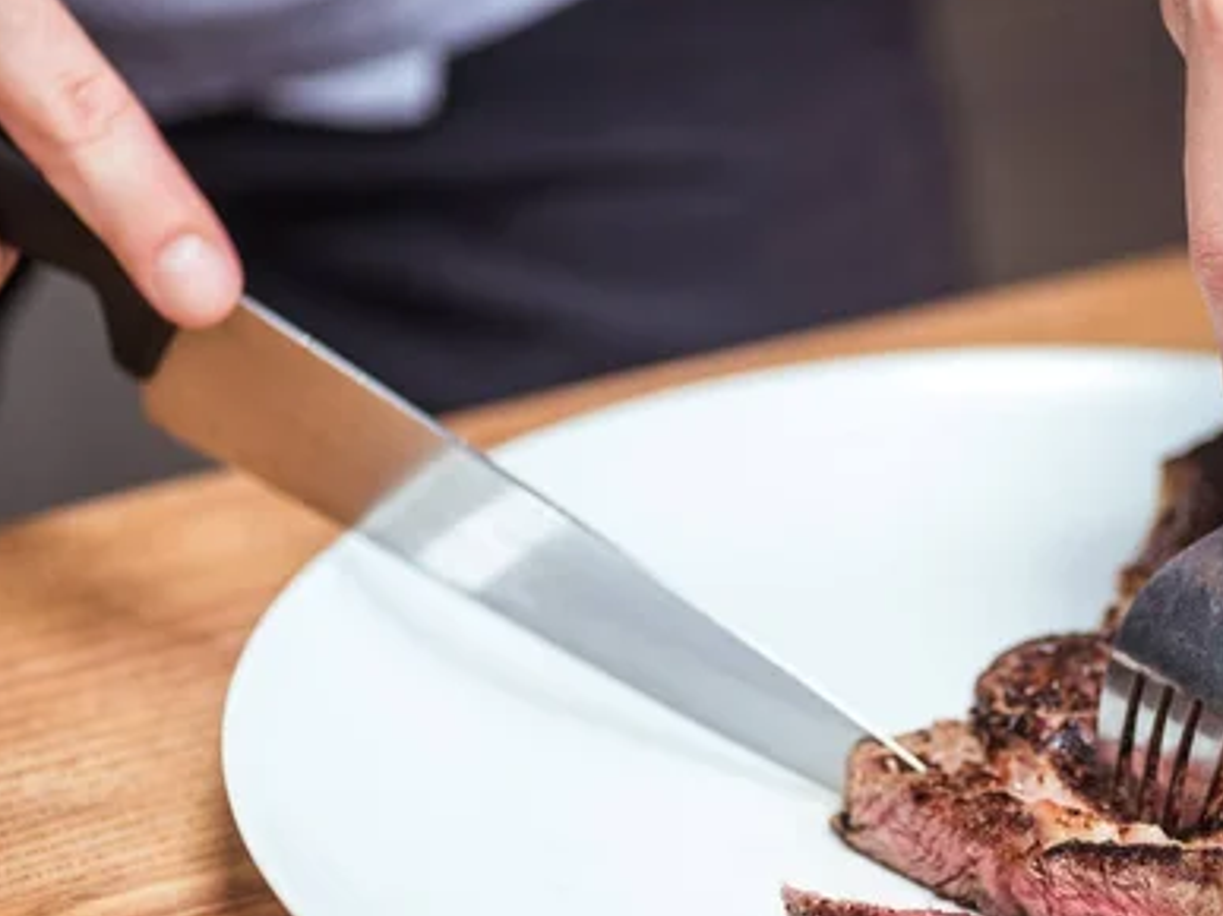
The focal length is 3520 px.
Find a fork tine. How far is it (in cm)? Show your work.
Location: (1155, 750)
Edge pixels: (1145, 816), (1164, 683)
Size in pixels = sqrt((1164 - 1145)^2 + (816 - 683)^2) = 134 px
Physical size ≈ 2.2 cm
Distance = focal length * physical size / size in pixels = 3520 * 2.2 / 134 = 57.8 cm
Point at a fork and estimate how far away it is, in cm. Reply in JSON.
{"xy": [1189, 661], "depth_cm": 57.6}
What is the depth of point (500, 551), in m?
0.610
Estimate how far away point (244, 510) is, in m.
0.701
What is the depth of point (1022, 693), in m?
0.588
